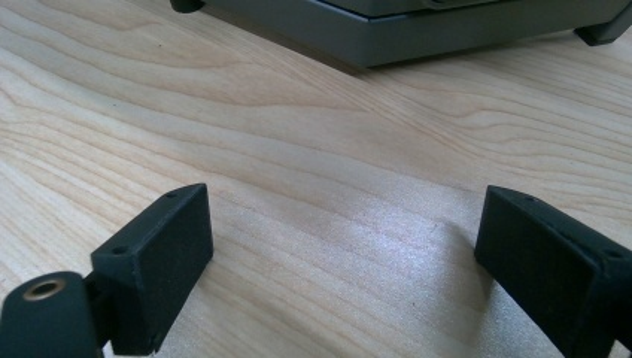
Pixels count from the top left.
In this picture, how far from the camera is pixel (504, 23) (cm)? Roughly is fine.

About 18 centimeters.

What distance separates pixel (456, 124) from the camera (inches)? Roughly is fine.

Pixel (456, 124) sits about 7 inches away.

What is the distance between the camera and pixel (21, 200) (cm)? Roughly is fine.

Looks like 15 centimeters.

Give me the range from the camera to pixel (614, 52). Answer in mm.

Roughly 209 millimeters from the viewpoint.

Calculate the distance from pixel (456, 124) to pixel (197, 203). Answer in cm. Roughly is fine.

14 centimeters or so.

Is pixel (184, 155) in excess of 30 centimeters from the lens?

No

